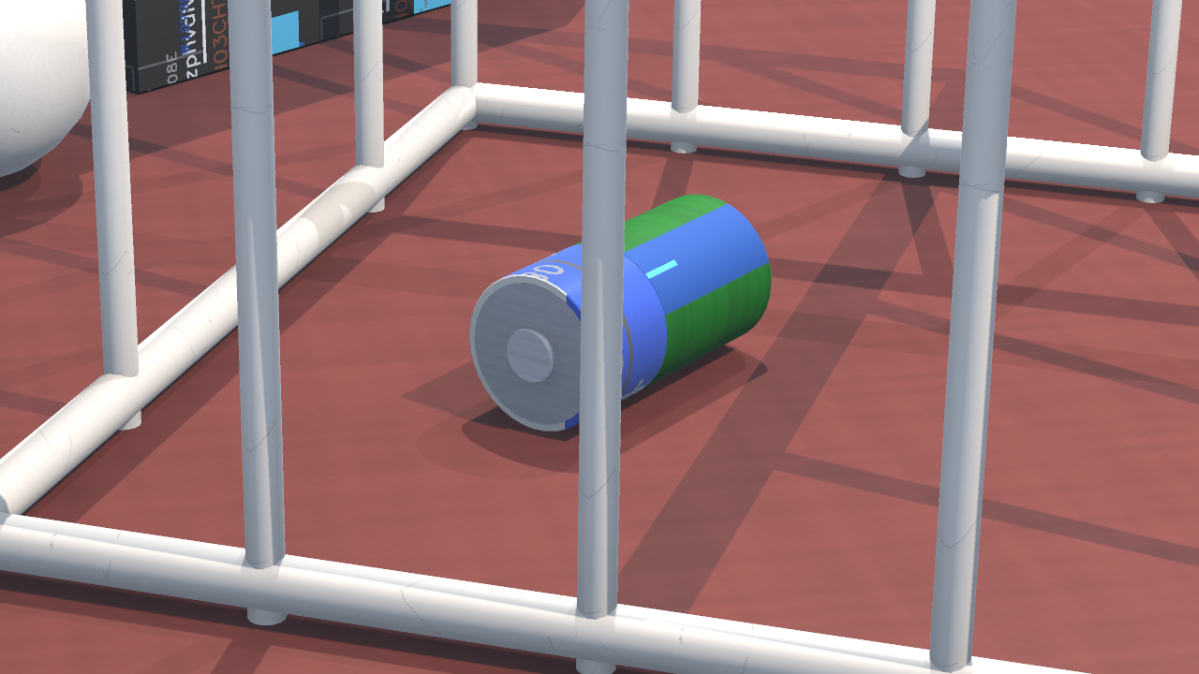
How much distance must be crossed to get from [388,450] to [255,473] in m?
0.065

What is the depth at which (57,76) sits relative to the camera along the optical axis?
559mm

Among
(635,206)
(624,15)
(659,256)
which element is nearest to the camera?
(624,15)

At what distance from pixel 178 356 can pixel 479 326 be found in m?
0.050

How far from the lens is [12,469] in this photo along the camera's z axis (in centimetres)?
43.2

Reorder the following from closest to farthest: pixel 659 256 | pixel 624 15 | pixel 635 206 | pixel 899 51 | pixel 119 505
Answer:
pixel 624 15 → pixel 119 505 → pixel 659 256 → pixel 635 206 → pixel 899 51

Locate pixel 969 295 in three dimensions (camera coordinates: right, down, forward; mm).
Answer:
(45, -5, 361)

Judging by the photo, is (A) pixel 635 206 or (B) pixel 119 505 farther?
(A) pixel 635 206

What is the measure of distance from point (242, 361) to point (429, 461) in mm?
71

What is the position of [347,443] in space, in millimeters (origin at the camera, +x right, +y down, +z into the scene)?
(-40, 17, 466)

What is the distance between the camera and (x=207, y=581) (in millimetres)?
406

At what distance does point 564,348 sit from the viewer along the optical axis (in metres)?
0.463

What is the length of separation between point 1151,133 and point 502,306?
0.167 m

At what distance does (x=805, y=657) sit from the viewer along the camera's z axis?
15.13 inches

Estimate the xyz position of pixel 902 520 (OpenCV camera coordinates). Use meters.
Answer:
(0.045, 0.027, 0.442)

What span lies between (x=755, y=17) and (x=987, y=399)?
346 millimetres

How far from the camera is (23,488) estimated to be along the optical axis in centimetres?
43.1

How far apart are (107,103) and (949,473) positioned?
5.97 inches

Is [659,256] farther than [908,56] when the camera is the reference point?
No

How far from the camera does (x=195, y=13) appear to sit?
64.2 centimetres

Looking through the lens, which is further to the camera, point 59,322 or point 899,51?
point 899,51

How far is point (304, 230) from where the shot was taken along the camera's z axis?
53.2 centimetres

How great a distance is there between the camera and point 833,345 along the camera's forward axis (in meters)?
0.507
